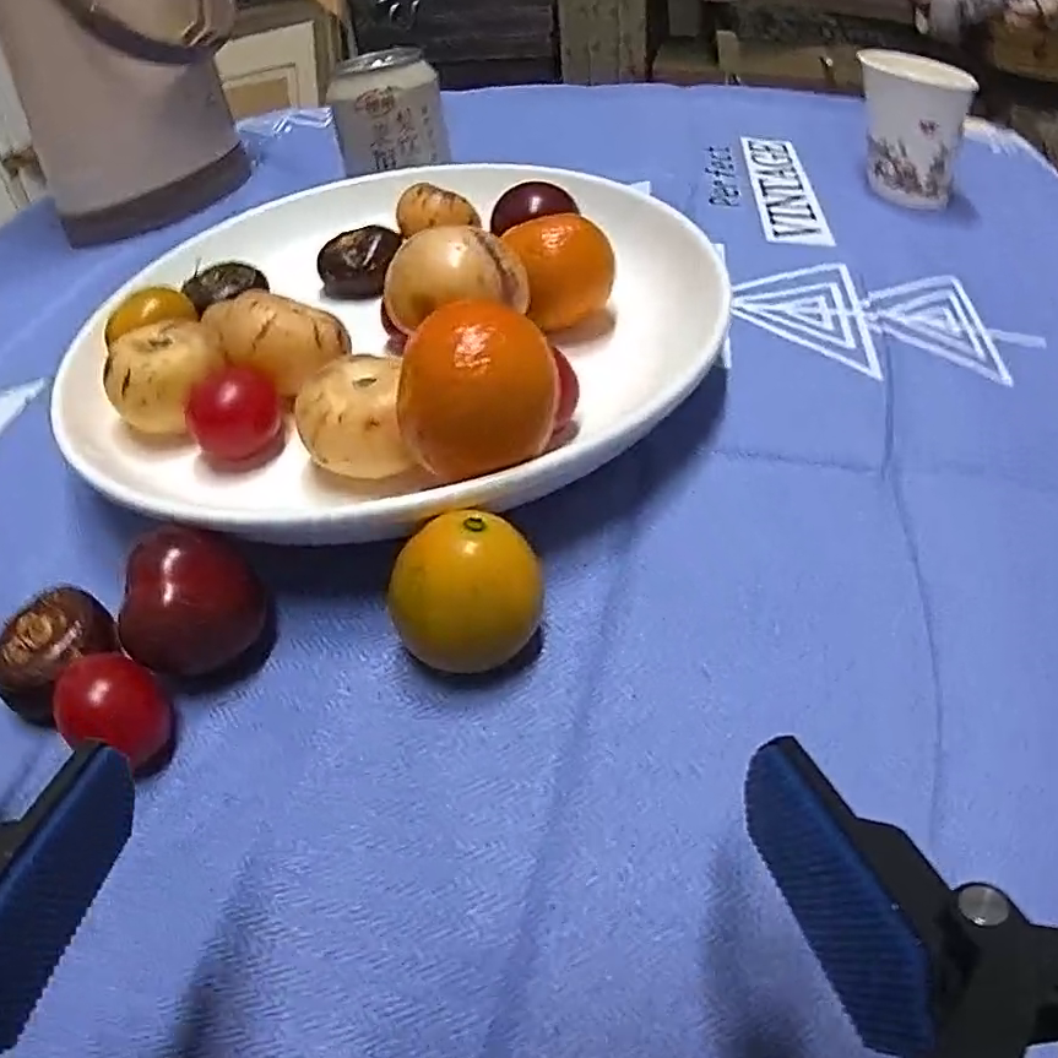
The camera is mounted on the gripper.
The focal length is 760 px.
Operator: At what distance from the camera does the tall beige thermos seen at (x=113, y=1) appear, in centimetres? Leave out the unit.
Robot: 37.0
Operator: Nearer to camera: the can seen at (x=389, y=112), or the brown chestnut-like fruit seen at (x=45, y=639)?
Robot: brown chestnut-like fruit
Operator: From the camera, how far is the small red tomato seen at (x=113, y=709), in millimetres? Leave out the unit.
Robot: 170
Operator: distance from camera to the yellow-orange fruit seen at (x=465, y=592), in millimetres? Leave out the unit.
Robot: 170
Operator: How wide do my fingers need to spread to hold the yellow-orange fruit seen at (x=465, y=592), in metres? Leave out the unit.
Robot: 0.037
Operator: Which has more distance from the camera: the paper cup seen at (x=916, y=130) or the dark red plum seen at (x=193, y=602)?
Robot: paper cup
